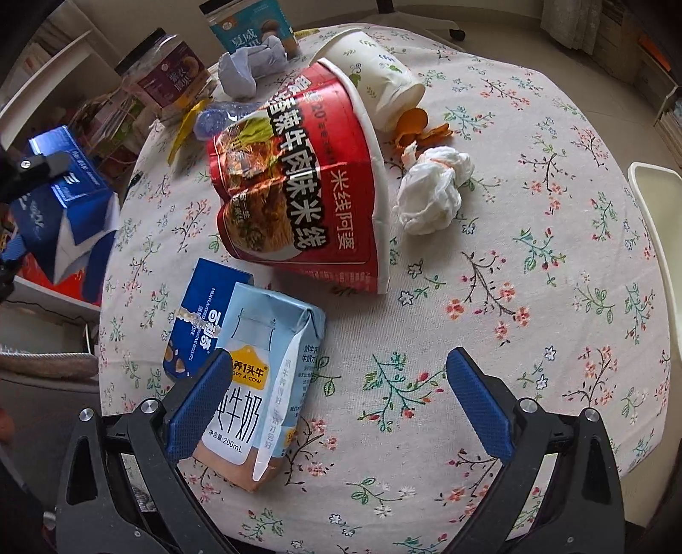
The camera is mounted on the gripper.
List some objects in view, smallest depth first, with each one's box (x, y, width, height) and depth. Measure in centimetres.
red instant noodle bucket: [208, 58, 181, 236]; 11.3 cm
crumpled white tissue: [393, 143, 81, 92]; 13.1 cm
teal snack package: [194, 283, 132, 208]; 13.7 cm
white paper cup: [311, 28, 114, 104]; 14.6 cm
teal snack package: [162, 258, 91, 120]; 16.3 cm
orange peel: [395, 133, 23, 17]; 16.6 cm
orange peel: [394, 108, 34, 40]; 17.0 cm
orange peel: [417, 123, 35, 19]; 17.0 cm
orange peel: [417, 130, 36, 20]; 17.3 cm
crumpled white tissue: [218, 35, 70, 64]; 21.0 cm

